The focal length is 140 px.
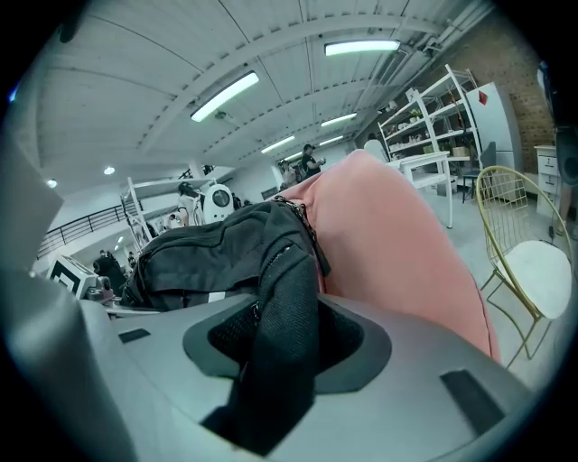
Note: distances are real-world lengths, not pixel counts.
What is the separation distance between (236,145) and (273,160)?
240.5cm

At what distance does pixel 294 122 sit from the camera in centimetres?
380.2

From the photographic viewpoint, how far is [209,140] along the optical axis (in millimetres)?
2973

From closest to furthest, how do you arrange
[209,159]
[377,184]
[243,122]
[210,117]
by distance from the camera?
1. [377,184]
2. [210,117]
3. [243,122]
4. [209,159]

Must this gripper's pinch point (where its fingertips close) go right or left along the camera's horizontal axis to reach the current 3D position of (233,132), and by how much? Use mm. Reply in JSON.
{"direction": "left", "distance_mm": 1516}

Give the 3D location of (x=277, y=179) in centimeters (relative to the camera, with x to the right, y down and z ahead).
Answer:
(-54.7, -234.1, 622.6)

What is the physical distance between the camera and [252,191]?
6.234 metres

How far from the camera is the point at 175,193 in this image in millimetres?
2539

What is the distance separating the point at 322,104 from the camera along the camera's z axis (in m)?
3.080

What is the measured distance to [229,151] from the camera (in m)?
4.114

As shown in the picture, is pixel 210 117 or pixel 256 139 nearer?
pixel 210 117

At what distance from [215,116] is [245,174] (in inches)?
172.50

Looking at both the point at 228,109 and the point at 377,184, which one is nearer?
the point at 377,184

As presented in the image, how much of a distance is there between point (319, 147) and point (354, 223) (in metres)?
6.757

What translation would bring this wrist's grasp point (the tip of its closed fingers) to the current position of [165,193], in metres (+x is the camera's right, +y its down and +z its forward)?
(-2.587, -0.787, 2.131)

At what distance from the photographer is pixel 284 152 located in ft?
19.940

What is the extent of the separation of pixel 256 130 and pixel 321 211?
457.2 cm

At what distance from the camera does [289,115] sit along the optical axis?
3278 mm

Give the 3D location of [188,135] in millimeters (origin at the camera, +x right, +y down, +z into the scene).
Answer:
(-2311, -2126, 2334)

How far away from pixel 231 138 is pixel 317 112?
2.781m

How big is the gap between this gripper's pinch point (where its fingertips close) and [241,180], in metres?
6.800

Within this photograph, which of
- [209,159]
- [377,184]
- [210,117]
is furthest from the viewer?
[209,159]

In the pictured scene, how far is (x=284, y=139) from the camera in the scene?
4.161m

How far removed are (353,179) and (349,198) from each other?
0.030 meters

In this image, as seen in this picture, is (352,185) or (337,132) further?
(337,132)

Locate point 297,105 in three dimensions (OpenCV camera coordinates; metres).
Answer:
(0.219, -3.256, 2.863)
